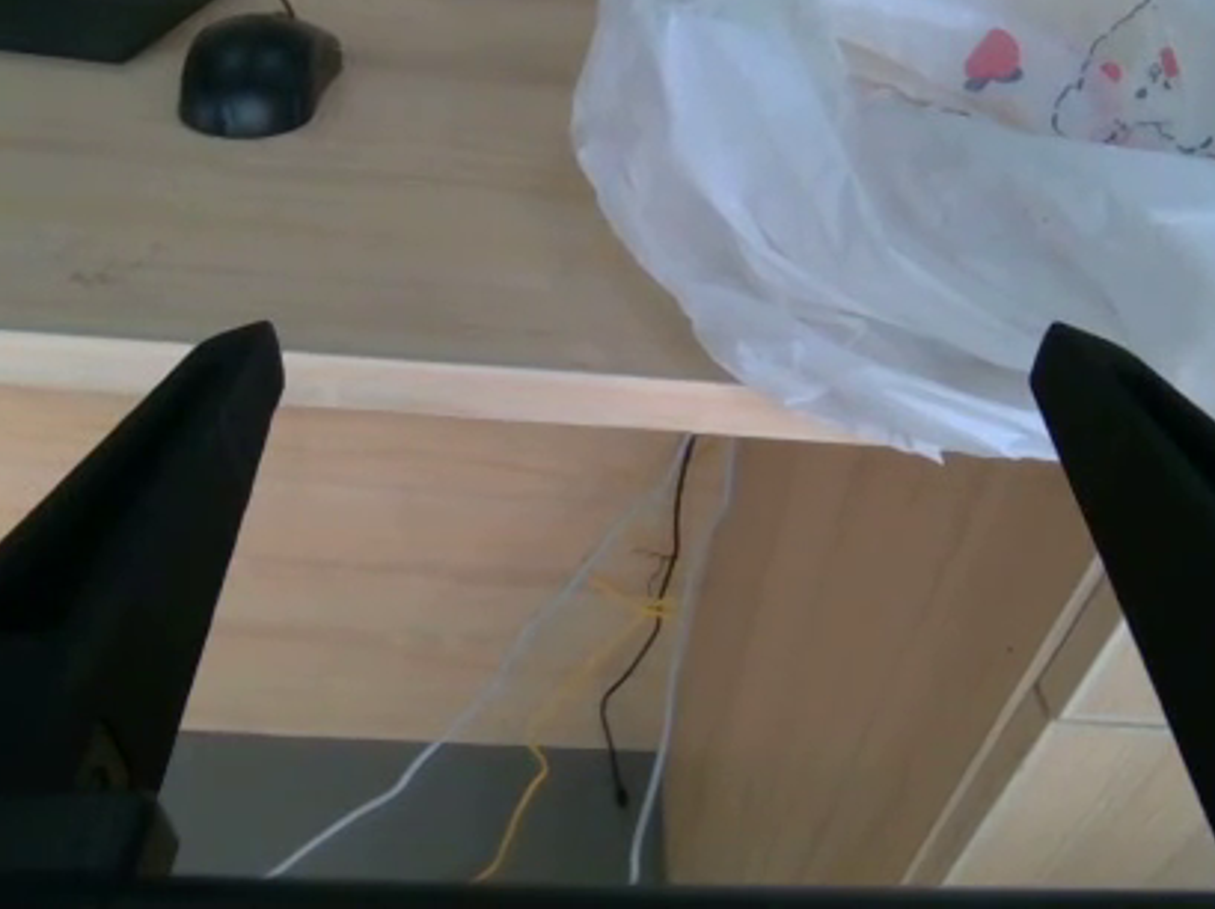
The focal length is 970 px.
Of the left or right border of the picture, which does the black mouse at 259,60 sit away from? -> right
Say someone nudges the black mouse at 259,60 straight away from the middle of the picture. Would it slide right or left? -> left
